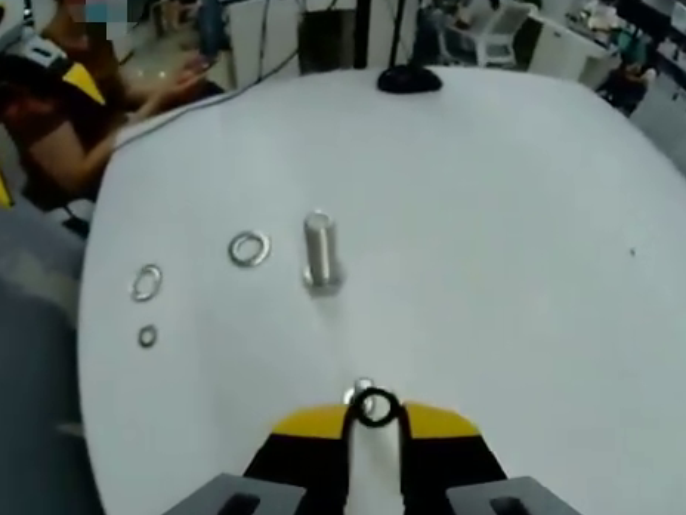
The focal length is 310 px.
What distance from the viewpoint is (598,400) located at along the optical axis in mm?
174

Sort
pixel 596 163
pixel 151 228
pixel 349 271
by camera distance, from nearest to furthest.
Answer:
pixel 349 271 → pixel 151 228 → pixel 596 163

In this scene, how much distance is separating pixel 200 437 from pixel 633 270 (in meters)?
0.46

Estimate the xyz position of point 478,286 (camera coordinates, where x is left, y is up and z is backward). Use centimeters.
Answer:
(-11.0, -2.3, -23.9)

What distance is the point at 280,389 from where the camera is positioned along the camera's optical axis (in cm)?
19.2

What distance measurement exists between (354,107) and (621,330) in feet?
1.39

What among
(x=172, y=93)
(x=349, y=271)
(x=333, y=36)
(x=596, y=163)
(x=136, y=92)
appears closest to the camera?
(x=349, y=271)

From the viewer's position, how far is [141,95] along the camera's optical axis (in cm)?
62.8

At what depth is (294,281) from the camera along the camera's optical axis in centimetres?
24.1

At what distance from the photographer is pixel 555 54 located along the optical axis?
2.08 meters

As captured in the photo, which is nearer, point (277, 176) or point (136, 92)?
point (277, 176)

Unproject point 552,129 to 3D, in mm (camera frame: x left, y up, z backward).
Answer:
(-352, 225, -417)

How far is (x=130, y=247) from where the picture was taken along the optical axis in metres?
0.26

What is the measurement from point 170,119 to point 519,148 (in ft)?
1.68

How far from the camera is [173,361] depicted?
20.0 cm

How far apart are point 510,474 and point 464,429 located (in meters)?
0.14

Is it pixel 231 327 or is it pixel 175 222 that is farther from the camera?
pixel 175 222

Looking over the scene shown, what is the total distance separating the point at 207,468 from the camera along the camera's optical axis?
0.16 m

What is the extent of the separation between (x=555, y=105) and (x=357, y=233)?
0.57m

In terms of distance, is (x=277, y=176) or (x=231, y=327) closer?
(x=231, y=327)

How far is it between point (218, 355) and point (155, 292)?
3.38 inches

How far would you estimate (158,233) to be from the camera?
0.27 metres

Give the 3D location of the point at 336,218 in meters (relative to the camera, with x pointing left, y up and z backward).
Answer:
(0.006, 0.035, -0.279)
